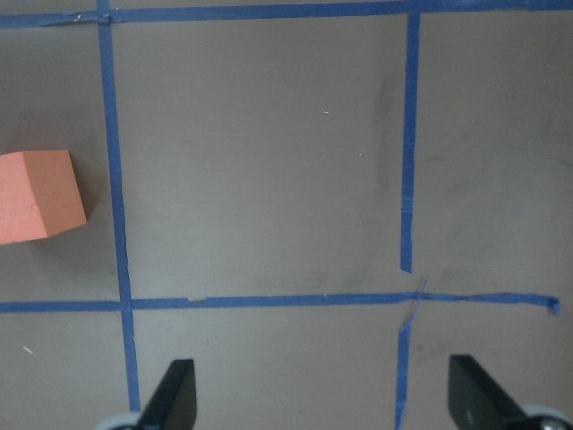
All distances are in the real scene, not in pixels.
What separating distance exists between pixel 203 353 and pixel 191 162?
0.169 metres

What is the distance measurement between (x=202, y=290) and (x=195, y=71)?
0.599 ft

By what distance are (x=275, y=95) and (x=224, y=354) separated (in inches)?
8.98

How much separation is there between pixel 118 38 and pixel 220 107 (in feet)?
0.312

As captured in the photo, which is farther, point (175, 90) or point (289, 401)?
point (289, 401)

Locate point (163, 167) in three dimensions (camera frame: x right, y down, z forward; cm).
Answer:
(-10.3, -4.1, 34.4)

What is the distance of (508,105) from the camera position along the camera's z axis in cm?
33.3

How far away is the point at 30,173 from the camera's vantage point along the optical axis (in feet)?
0.954

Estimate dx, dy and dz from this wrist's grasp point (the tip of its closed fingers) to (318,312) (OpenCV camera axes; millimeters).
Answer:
(15, 26, 203)

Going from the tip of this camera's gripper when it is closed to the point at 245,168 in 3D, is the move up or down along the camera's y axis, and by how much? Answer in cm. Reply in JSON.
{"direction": "up", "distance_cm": 9.7}

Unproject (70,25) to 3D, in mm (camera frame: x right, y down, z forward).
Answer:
(-171, -150, 325)

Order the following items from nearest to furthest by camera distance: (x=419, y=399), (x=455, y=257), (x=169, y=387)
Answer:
(x=169, y=387)
(x=455, y=257)
(x=419, y=399)

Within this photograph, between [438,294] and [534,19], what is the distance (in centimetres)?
23.3

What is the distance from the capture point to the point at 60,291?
1.189ft

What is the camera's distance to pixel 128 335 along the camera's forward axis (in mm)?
369

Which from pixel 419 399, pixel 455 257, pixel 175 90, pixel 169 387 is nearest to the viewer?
pixel 169 387

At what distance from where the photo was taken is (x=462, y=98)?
0.332m

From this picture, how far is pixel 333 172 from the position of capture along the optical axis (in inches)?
13.51

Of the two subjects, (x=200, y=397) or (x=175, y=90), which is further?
(x=200, y=397)

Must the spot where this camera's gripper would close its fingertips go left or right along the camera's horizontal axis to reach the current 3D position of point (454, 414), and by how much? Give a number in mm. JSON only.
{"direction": "right", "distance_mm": 44}

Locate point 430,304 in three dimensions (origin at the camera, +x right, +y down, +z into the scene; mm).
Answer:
(124, 76, 362)

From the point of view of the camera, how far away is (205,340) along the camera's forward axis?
36.9cm

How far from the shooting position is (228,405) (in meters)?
0.380

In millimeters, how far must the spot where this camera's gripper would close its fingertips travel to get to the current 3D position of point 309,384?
235

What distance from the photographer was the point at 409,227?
35.1cm

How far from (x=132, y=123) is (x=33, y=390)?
0.261m
